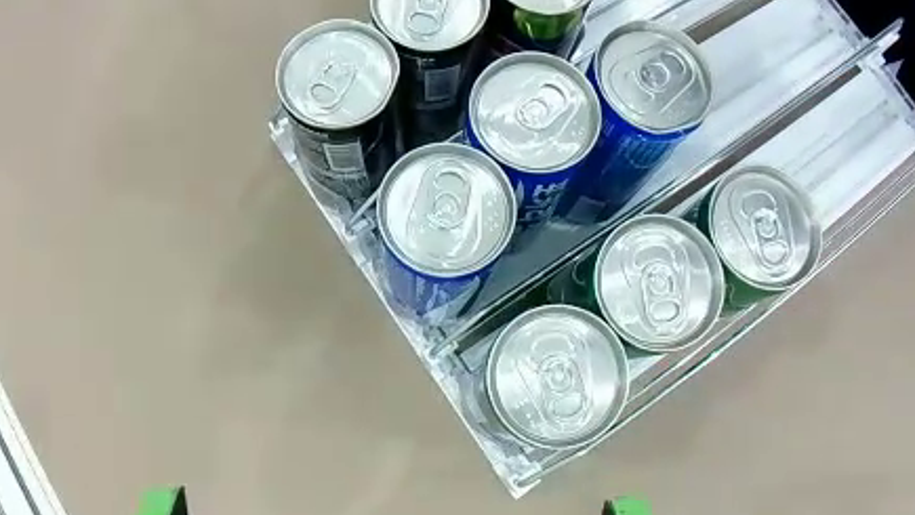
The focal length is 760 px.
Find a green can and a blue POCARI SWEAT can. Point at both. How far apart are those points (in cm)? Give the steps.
Green can: at (758, 219), depth ~ 26.8 cm
Blue POCARI SWEAT can: at (446, 198), depth ~ 27.5 cm
Gap across the image ~ 12.3 cm
Depth gap = 27.5 - 26.8 = 0.7 cm
Total distance = sqrt(gap across the image**2 + depth gap**2) = sqrt(12.3**2 + 0.7**2) = 12.3 cm
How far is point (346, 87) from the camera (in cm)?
30.3
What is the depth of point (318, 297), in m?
0.416
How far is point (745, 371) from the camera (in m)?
0.396
